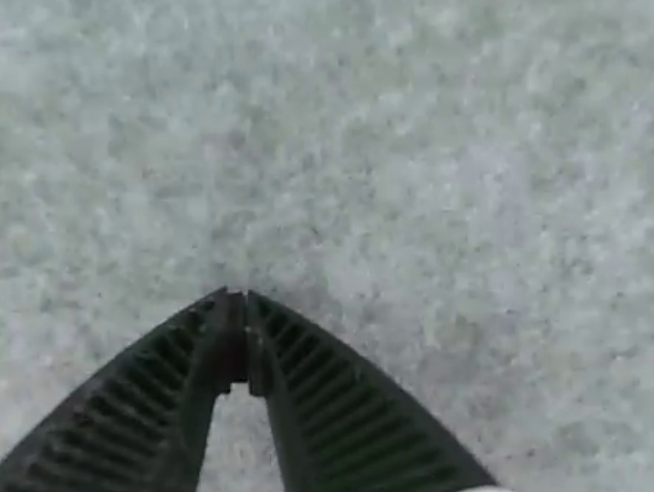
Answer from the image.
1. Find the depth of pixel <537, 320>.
13.2 cm.
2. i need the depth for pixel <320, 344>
11.1 cm.
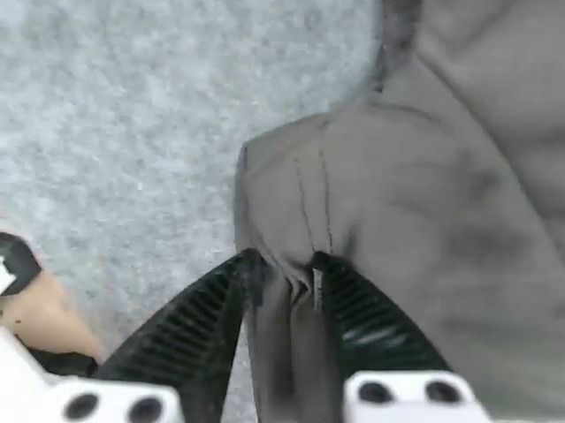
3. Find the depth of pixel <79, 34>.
9.2 cm.
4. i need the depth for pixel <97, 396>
7.3 cm.
